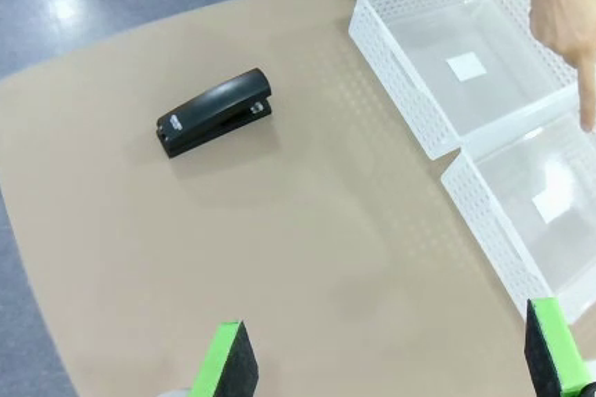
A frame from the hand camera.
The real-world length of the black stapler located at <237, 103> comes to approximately 4.7 in.
